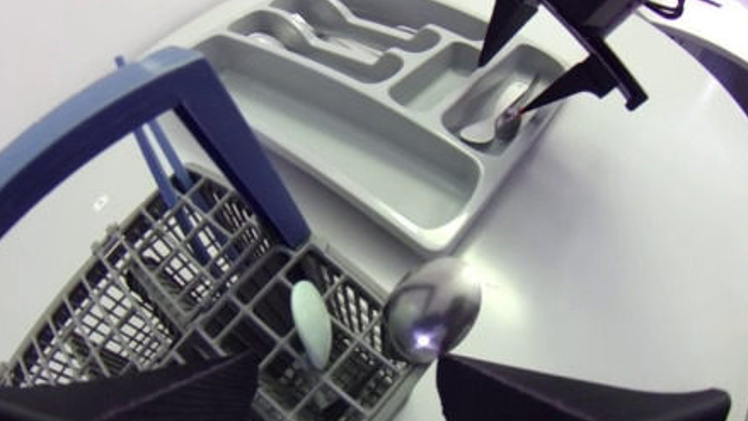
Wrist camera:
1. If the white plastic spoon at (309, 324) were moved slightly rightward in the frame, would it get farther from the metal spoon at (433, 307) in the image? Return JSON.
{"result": "no"}
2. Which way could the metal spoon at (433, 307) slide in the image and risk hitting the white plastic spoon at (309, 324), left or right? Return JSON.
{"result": "left"}
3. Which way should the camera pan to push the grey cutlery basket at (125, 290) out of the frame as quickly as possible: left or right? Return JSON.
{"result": "right"}
